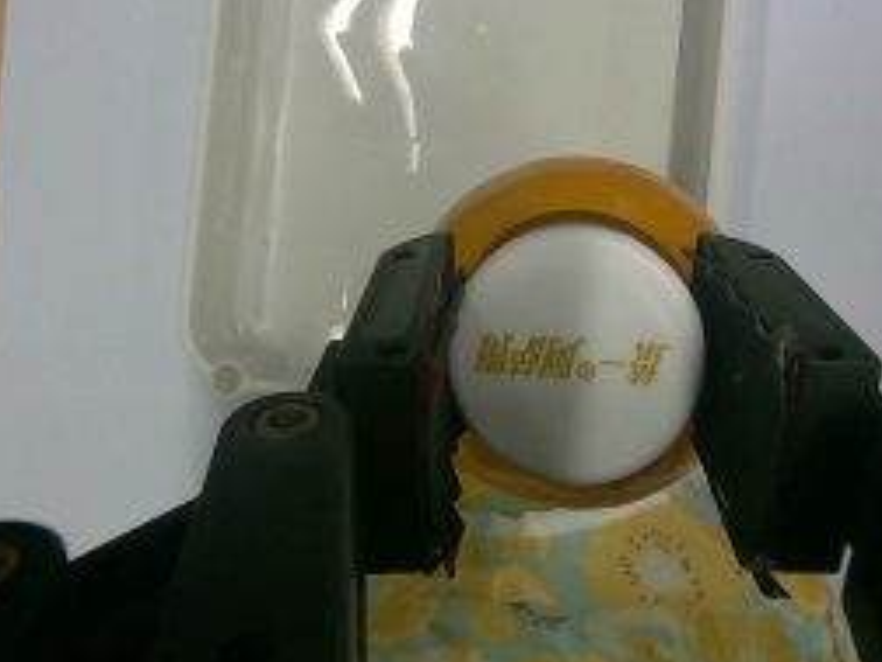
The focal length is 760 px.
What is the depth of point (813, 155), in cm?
30.4
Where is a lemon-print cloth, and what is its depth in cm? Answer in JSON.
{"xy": [600, 597], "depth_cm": 23.8}
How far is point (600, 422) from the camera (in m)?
0.093
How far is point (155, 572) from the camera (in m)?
0.067
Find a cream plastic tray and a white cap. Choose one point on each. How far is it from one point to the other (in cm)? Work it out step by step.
Cream plastic tray: at (463, 29), depth ≈ 32.4 cm
White cap: at (579, 338), depth ≈ 9.3 cm
Difference across the image ≈ 11.5 cm
Depth difference = 32.4 - 9.3 = 23.1 cm
Straight-line distance = √(difference across the image² + depth difference²) = √(11.5² + 23.1²) = 25.8 cm
